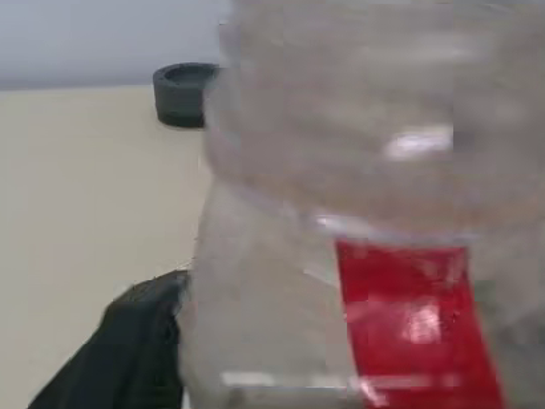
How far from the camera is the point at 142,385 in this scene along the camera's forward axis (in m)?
0.065

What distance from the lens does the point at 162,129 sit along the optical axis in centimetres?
42.1

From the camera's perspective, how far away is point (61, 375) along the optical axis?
66mm

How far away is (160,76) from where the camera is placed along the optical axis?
43.3 centimetres

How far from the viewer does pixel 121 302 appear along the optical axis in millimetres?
80
